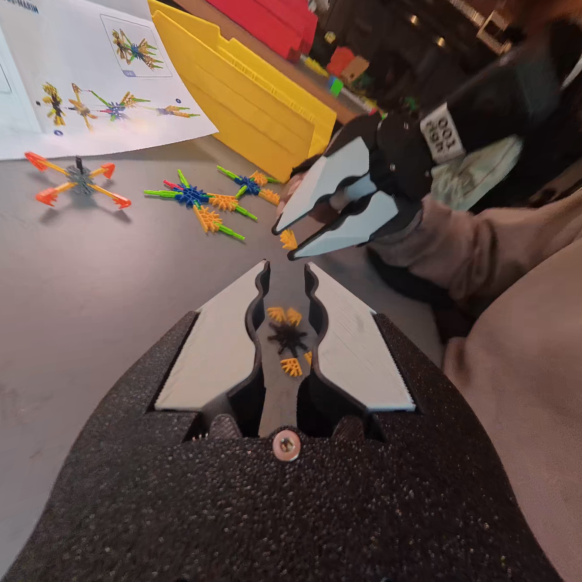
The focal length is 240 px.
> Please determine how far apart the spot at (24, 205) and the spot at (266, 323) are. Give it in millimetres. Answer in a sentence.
Taking depth into account, the spot at (24, 205) and the spot at (266, 323) are 203 millimetres apart.
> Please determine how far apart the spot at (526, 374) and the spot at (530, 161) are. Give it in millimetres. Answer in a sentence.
Taking depth into account, the spot at (526, 374) and the spot at (530, 161) are 1191 millimetres apart.
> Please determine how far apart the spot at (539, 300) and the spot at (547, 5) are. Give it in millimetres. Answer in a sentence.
Taking depth into account, the spot at (539, 300) and the spot at (547, 5) are 6061 millimetres apart.
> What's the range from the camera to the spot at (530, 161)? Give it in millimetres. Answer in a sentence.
The camera is separated from the spot at (530, 161) by 965 millimetres.
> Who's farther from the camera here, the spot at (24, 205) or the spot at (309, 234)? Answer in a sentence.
Of the pair the spot at (24, 205) and the spot at (309, 234), the one farther out is the spot at (309, 234).
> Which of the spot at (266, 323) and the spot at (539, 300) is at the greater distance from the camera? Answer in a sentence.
Comparing the spot at (539, 300) and the spot at (266, 323), the more distant object is the spot at (539, 300).
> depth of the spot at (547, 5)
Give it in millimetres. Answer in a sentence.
The distance between the camera and the spot at (547, 5) comes out to 3398 millimetres.
